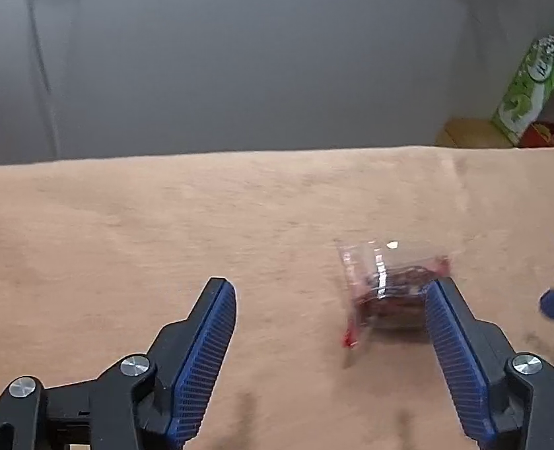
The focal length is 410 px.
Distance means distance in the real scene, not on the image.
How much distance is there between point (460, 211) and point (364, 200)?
7.7 centimetres

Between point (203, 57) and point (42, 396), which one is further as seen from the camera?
point (203, 57)

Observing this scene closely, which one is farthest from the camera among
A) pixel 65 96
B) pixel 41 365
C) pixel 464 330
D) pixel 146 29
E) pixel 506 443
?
pixel 65 96

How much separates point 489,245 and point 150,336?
0.732 feet

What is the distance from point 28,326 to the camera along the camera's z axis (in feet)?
0.552

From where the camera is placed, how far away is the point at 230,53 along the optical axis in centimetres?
61.2

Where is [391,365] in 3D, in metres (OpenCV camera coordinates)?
(0.056, 0.072, 0.191)

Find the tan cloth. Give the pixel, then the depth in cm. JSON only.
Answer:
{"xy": [140, 243], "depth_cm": 21.2}

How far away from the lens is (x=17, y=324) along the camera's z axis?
0.167 metres

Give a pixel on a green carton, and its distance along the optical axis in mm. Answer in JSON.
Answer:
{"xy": [539, 76], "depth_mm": 703}

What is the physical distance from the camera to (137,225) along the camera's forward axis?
0.721ft

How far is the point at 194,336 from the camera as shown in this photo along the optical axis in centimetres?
9.4

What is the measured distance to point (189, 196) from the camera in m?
0.241

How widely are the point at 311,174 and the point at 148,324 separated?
148mm

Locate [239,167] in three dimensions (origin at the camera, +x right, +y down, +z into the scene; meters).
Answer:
(-0.025, -0.037, 0.264)

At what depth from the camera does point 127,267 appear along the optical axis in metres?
0.202

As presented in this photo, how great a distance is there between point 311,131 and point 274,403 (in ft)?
2.170

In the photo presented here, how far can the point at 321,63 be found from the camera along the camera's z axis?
2.167ft

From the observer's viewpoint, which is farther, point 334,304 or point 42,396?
point 334,304
